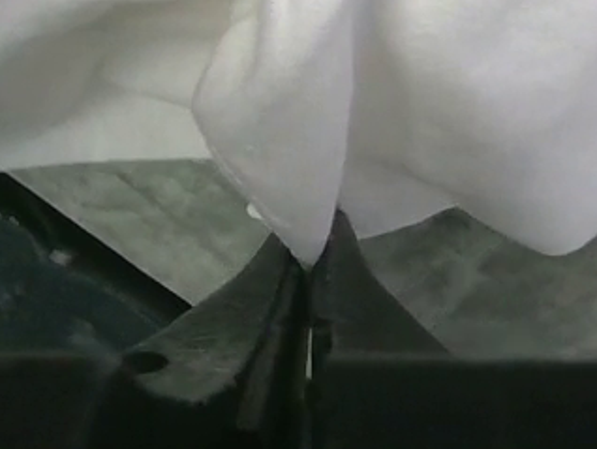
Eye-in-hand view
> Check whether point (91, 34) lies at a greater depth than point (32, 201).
Nope
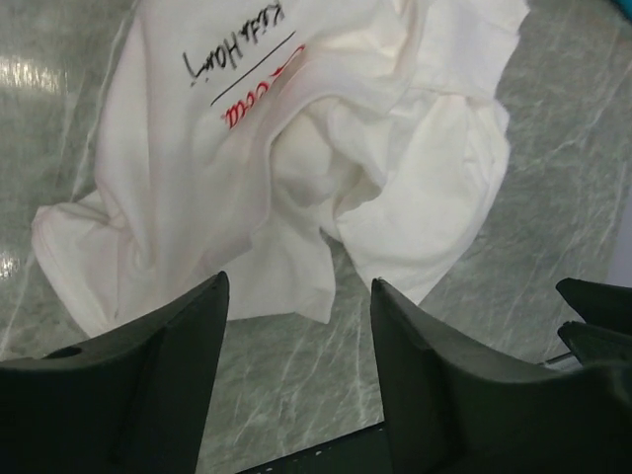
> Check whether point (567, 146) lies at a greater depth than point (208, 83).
Yep
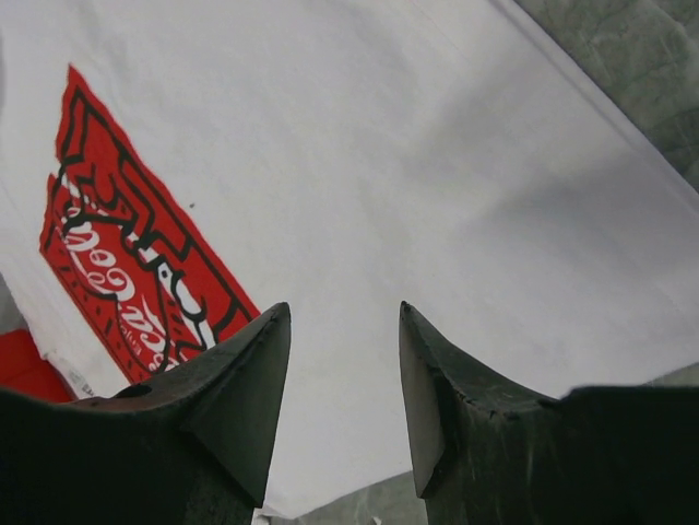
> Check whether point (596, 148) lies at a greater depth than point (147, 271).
Nope
